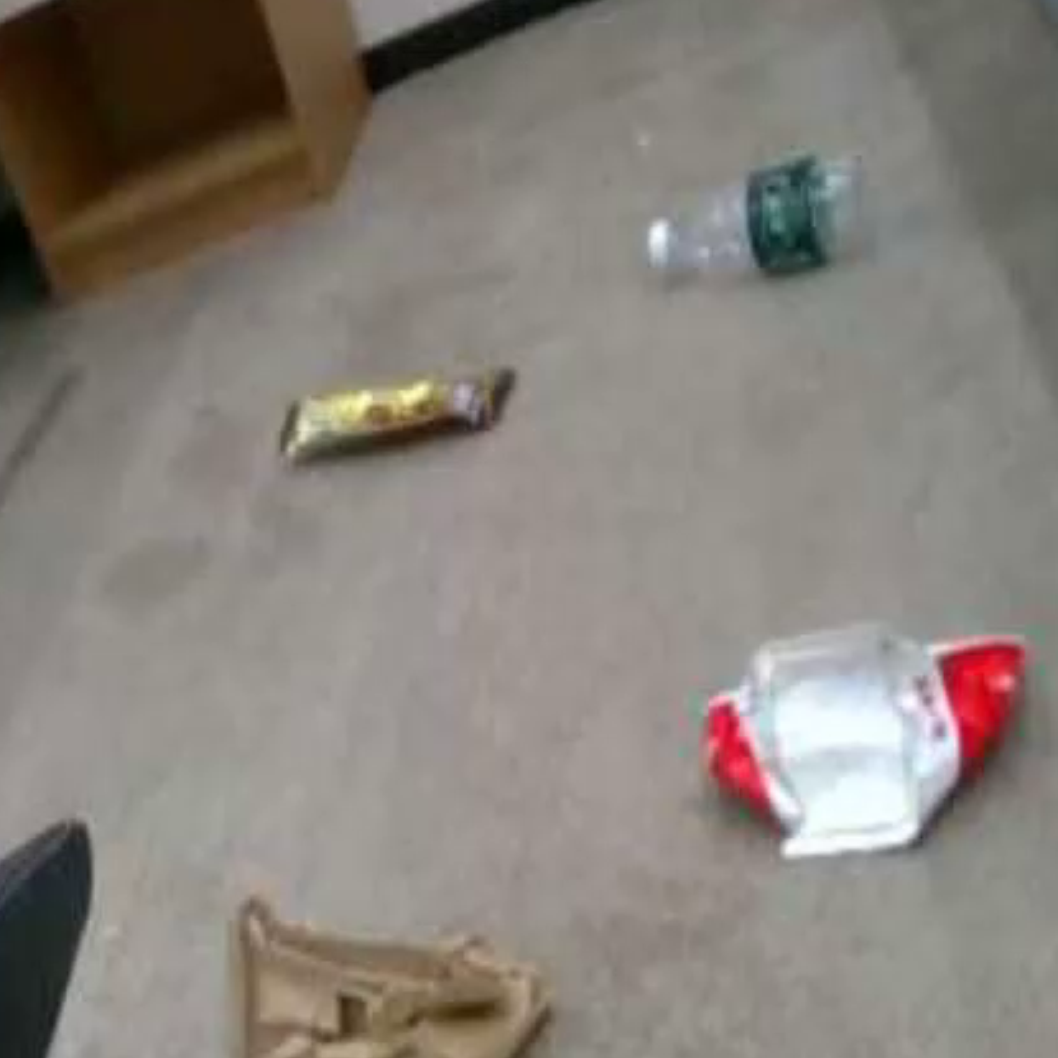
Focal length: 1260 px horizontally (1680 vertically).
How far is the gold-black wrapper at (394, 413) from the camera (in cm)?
112.2
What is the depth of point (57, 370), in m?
1.496
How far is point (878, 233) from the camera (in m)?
1.009
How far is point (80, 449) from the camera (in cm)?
130.0
